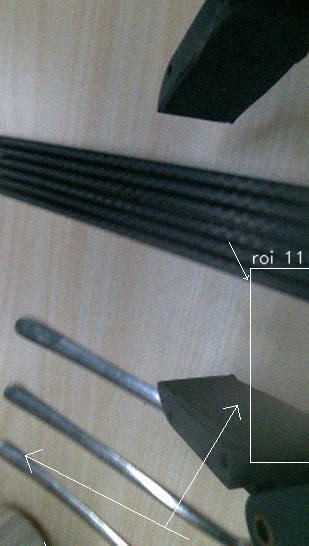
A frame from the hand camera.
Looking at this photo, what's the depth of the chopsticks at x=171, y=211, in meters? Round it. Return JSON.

{"answer_m": 0.13}

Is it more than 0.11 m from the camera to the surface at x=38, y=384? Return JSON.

{"answer": true}

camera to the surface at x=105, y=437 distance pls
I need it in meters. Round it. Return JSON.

{"answer_m": 0.16}

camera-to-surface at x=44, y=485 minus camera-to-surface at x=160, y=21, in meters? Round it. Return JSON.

{"answer_m": 0.06}

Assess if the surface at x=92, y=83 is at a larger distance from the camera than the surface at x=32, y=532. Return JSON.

{"answer": false}

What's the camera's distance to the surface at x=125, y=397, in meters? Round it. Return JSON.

{"answer_m": 0.15}

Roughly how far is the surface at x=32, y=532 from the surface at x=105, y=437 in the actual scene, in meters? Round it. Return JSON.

{"answer_m": 0.08}

